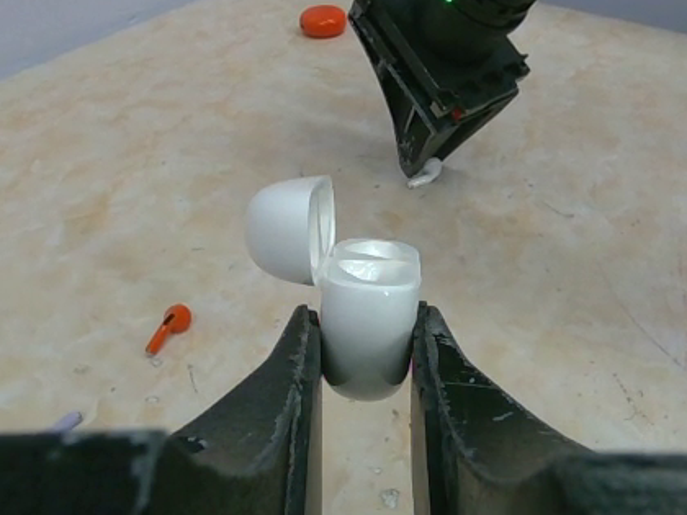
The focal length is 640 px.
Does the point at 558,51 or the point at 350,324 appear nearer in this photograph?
the point at 350,324

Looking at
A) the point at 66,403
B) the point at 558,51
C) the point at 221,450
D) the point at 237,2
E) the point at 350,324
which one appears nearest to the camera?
the point at 221,450

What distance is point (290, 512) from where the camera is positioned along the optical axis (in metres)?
0.088

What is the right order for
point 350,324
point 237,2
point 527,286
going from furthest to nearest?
point 237,2 > point 527,286 > point 350,324

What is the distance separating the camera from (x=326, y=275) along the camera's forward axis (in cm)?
13.0

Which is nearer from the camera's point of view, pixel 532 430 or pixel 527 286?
pixel 532 430

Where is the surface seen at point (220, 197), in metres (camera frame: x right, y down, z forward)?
(-0.087, -0.043, 0.454)

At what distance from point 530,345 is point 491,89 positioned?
0.514 feet

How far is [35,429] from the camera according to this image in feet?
1.039

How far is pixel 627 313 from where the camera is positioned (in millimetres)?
355

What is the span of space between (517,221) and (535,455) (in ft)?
1.200

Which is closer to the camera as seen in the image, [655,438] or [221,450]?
[221,450]

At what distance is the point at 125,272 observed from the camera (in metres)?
0.398

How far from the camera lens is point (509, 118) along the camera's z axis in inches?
20.50

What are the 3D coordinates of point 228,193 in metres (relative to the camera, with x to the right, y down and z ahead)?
(-0.081, -0.045, 0.455)

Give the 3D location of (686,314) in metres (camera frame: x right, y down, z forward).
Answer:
(0.193, 0.032, 0.351)

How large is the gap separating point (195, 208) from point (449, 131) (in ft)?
0.595

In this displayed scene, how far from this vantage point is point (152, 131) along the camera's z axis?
52.6 cm

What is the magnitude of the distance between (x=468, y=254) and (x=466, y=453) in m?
0.335

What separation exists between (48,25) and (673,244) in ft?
1.969

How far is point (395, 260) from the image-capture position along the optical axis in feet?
0.446

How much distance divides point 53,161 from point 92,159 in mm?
31

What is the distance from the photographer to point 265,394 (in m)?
0.095
